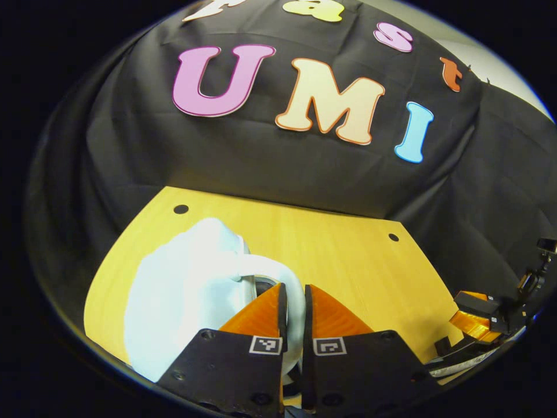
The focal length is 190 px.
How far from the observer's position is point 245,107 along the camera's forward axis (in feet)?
1.571

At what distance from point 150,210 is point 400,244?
98.6 centimetres

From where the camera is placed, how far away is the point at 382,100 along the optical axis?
441 mm

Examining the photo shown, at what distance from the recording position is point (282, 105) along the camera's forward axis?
475 millimetres

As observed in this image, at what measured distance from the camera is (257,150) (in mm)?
578

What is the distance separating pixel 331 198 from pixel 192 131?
575 mm

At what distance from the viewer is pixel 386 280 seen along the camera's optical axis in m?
0.472

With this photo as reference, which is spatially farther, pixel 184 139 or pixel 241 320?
pixel 184 139

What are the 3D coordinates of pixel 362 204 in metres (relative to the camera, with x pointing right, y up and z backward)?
(0.342, 0.021, -0.704)

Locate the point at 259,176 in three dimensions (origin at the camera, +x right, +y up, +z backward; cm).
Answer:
(-7.0, 13.1, -64.4)

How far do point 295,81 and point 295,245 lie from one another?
569 mm

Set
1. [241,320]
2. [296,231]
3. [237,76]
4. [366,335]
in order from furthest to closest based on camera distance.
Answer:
[296,231] → [237,76] → [241,320] → [366,335]

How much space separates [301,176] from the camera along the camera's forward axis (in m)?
0.633

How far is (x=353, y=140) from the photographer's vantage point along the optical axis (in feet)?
1.756

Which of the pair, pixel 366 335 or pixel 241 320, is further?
pixel 241 320

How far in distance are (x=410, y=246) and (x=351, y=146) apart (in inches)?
21.45

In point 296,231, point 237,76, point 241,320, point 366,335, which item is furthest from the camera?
point 296,231

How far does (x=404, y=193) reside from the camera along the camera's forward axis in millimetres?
667

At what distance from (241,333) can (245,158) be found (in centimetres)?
59.4

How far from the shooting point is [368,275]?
1.589ft

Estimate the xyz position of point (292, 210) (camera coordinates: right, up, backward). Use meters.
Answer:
(0.055, -0.006, -0.720)

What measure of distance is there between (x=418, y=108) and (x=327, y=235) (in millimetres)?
649

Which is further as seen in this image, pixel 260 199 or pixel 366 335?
pixel 260 199
